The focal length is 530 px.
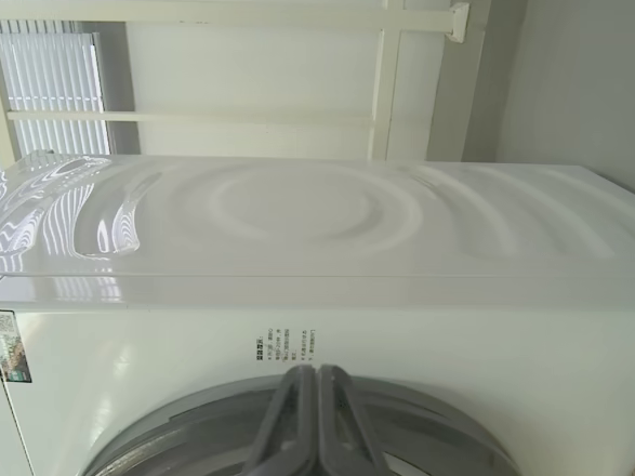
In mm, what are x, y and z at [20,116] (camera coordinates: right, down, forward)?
(-691, -278, 1263)

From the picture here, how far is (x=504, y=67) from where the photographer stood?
114.6 centimetres

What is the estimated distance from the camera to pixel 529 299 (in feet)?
1.42

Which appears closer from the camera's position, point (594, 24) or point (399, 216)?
point (399, 216)

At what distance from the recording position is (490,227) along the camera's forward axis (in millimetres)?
586

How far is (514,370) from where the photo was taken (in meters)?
0.44

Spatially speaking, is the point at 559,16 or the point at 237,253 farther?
the point at 559,16

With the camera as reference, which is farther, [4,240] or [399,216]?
[399,216]

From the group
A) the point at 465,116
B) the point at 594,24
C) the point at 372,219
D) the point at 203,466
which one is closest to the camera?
the point at 203,466

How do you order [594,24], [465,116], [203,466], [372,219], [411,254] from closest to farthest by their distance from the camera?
[203,466], [411,254], [372,219], [594,24], [465,116]

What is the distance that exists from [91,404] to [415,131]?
1.16 meters

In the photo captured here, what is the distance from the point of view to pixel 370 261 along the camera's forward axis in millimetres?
486

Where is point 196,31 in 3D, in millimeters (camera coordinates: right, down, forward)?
(-286, -469, 1319)

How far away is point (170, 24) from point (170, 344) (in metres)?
1.09

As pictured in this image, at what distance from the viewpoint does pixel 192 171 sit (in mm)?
712

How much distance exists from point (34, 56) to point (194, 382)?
1.19m

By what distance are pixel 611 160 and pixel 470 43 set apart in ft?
1.63

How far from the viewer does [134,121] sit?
54.38 inches

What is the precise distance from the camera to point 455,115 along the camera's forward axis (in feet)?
4.15

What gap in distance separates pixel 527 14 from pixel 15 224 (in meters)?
1.00

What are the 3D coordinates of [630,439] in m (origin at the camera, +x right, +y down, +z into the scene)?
(0.295, 0.189, 0.483)

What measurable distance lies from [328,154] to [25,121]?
2.487 feet

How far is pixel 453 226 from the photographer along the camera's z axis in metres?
0.58
